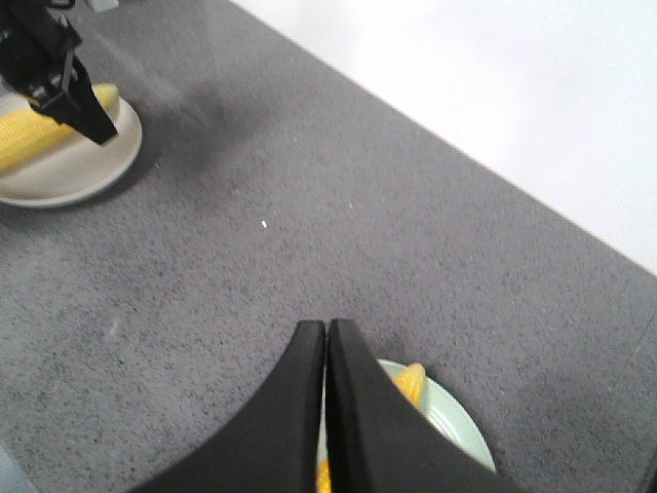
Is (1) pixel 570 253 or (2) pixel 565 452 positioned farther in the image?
(1) pixel 570 253

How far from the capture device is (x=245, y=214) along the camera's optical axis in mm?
585

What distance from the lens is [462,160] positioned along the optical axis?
0.674 meters

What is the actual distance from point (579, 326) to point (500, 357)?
0.337 feet

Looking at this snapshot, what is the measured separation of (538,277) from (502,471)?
22.1cm

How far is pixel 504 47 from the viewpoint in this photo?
0.556m

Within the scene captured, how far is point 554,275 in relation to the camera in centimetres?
57.4

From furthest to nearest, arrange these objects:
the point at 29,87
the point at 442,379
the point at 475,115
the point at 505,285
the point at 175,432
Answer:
1. the point at 475,115
2. the point at 505,285
3. the point at 442,379
4. the point at 175,432
5. the point at 29,87

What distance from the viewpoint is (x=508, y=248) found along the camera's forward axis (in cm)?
59.2

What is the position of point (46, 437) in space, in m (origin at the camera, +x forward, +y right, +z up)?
(0.421, -0.230, -0.171)

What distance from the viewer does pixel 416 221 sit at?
0.605 metres

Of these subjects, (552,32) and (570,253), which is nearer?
(552,32)

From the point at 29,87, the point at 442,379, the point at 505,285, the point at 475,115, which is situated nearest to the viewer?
the point at 29,87

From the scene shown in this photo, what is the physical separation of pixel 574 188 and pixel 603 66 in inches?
5.94

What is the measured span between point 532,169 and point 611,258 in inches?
5.37

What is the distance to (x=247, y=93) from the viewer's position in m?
0.715

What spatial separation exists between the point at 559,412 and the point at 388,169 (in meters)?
0.333

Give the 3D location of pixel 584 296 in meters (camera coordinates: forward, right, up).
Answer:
(0.560, 0.284, -0.073)

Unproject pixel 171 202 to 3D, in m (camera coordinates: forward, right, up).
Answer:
(0.584, -0.177, 0.031)

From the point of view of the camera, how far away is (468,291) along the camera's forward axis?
0.551 metres

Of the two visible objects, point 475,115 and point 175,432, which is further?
point 475,115

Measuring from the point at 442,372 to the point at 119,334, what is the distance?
309 mm

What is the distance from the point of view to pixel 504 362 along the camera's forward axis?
0.503 metres
